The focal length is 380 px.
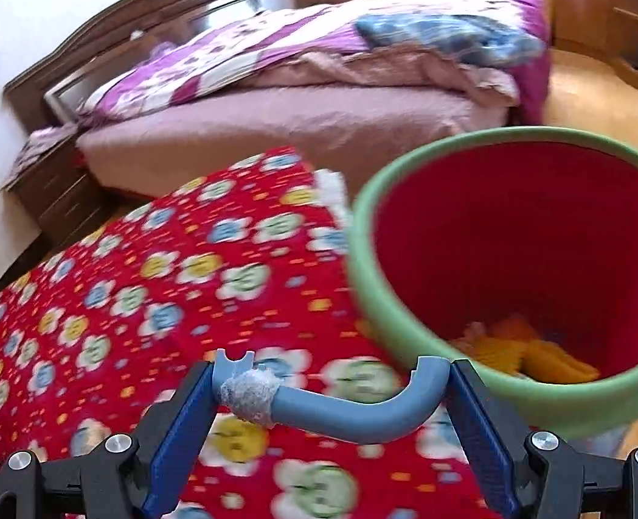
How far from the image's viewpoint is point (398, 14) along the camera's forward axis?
74.3 centimetres

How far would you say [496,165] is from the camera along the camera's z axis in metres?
0.292

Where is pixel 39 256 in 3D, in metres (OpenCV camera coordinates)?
(-1.665, -0.026, 1.781)

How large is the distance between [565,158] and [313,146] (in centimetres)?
56.9

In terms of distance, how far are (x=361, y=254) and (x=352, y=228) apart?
0.083 ft

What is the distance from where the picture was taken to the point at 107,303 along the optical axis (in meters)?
0.305

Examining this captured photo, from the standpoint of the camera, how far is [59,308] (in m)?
0.329

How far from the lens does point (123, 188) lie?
1.551 metres

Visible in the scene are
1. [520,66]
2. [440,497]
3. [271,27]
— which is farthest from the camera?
[271,27]

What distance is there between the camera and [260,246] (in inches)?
11.42

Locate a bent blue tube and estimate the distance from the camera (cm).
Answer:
(338, 409), 9.7 cm

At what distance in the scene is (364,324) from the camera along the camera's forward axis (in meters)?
0.202

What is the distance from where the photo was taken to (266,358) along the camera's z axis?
21.0 centimetres

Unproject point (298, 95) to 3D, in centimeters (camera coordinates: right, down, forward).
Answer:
(-5.3, -40.0, 86.1)

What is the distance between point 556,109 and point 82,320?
1.888 meters

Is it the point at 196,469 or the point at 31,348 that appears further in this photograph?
the point at 31,348

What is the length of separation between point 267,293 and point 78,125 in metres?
2.017

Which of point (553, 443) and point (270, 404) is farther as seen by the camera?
point (270, 404)
